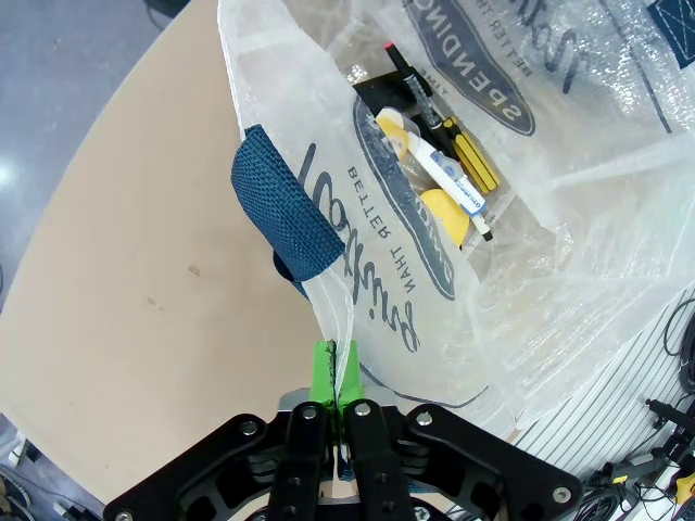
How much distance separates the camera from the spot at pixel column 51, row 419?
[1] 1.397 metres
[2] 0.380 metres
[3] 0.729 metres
[2] 0.380 metres
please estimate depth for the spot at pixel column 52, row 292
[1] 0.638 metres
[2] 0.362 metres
[2] 0.362 metres
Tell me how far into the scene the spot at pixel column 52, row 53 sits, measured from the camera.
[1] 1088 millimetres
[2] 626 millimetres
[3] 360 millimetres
[1] 1088 millimetres
